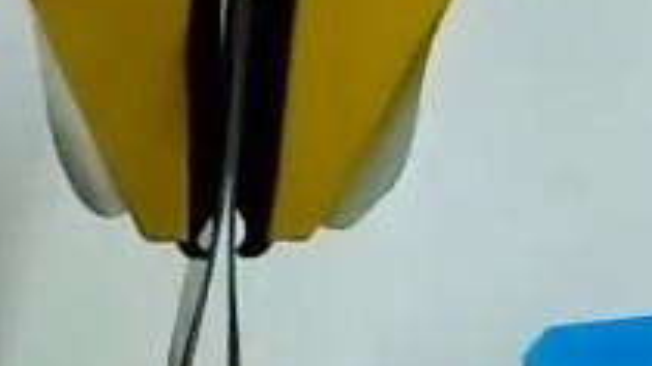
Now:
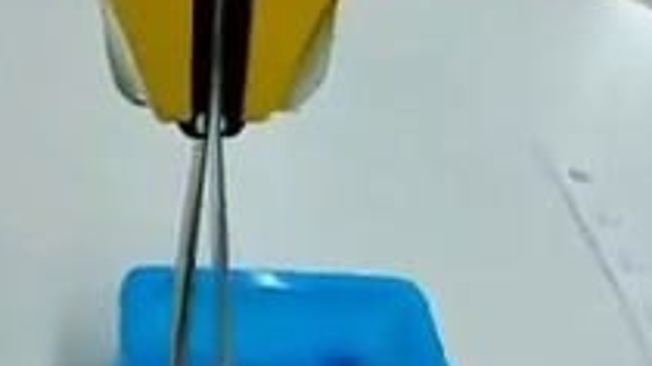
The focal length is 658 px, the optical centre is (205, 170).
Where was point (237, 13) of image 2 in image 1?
moved
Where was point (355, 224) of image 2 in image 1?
out of view
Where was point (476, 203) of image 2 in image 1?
out of view
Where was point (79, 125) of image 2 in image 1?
hidden
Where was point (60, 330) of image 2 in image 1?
out of view
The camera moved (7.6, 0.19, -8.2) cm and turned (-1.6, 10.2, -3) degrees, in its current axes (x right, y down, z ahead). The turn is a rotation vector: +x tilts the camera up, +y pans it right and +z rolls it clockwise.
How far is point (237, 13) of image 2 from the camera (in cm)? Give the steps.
Same point in image 1: it moved, so can't triangulate
Depth ≈ 8.2 cm
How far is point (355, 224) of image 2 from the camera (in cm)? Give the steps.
Same point in image 1: out of view, so can't triangulate
Depth ≈ 35.4 cm
